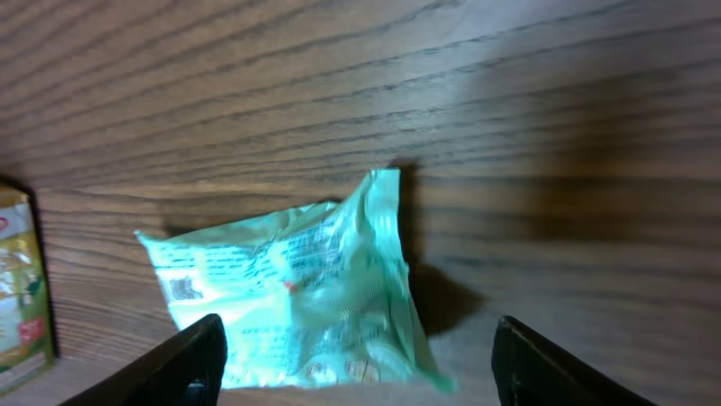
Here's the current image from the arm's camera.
Please compare point (225, 131) and point (79, 307) and say which is nearer to the camera. point (225, 131)
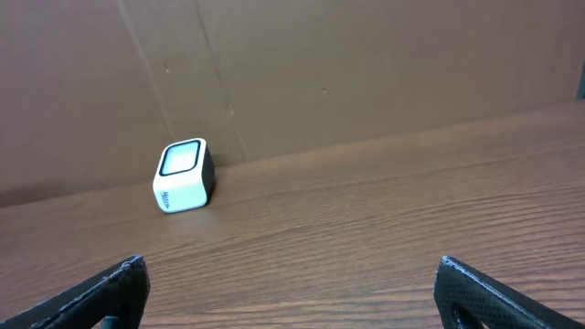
Please compare point (294, 264) and point (516, 135) and say which is nearer to the camera. point (294, 264)
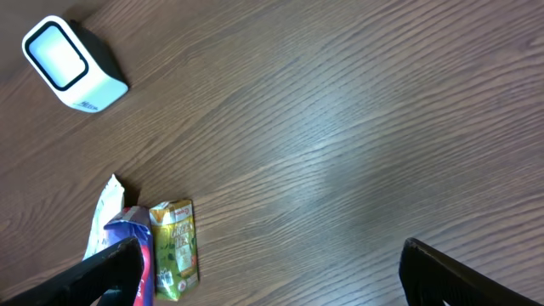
Please compare point (198, 259) and point (339, 122) and say which is nearer to the camera. point (339, 122)
